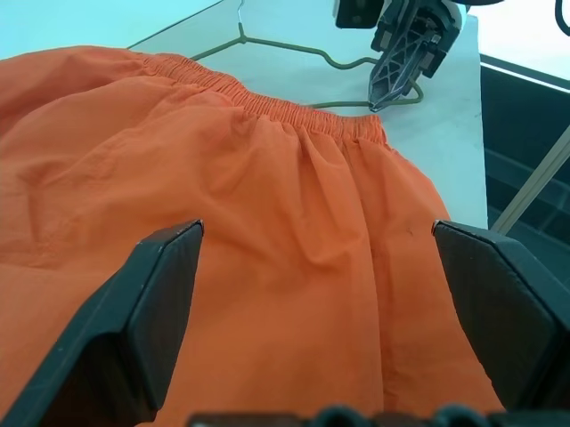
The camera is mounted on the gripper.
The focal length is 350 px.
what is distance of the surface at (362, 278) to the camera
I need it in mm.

166 millimeters

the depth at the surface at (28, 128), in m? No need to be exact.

0.24 meters

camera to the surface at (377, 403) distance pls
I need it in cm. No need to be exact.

13 centimeters

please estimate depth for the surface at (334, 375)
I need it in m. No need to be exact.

0.14 meters

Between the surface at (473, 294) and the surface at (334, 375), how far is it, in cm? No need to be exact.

8 centimeters

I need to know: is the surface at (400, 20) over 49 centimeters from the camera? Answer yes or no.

no

